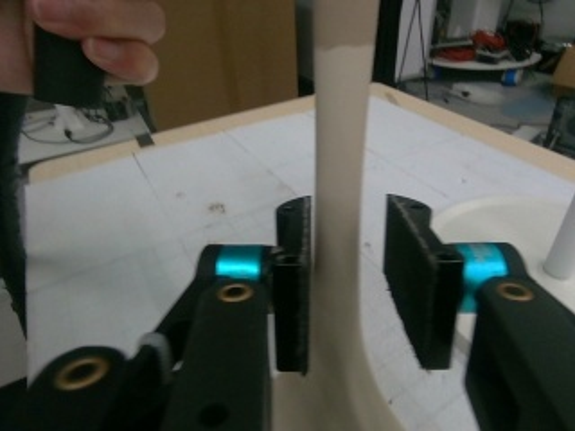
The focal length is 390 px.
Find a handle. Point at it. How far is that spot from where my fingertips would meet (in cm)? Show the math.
Where the fingertips would meet: pixel (339, 237), depth ≈ 11.2 cm
Handle: pixel (69, 78), depth ≈ 14.4 cm
Forward = object depth − fingertip depth = 14.4 − 11.2 = 3.2 cm
Right of the fingertips ≈ -9.7 cm
Down from the fingertips ≈ -5.7 cm
Straight-line distance = √(forward² + right² + down²) = √(3.2² + (-9.7)² + (-5.7)²) = 11.7 cm
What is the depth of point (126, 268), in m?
0.327
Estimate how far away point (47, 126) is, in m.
2.111
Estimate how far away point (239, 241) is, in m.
0.351
